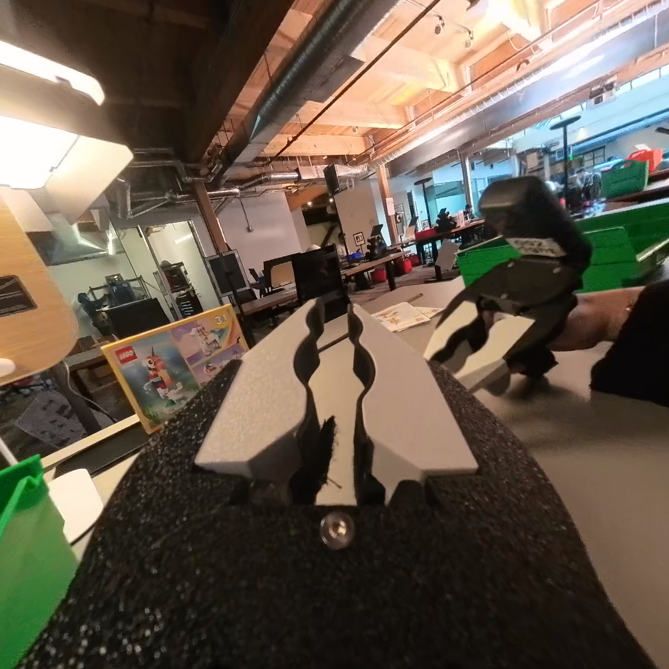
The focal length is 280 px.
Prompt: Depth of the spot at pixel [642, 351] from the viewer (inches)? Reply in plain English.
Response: The spot at pixel [642, 351] lies at roughly 8.6in from the camera.

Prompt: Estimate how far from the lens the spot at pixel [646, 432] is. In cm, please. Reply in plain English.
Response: The distance between the lens and the spot at pixel [646, 432] is 19.8cm.

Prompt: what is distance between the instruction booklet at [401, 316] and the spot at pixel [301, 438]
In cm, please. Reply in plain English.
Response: The spot at pixel [301, 438] lies at a distance from the instruction booklet at [401, 316] of about 57.8cm.

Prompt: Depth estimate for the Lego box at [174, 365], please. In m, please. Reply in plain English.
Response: The Lego box at [174, 365] sits 0.432m from the camera.

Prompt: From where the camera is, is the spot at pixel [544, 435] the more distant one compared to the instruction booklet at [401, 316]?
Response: No

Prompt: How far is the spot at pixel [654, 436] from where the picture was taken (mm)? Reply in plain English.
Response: The spot at pixel [654, 436] appears at a camera distance of 194mm.

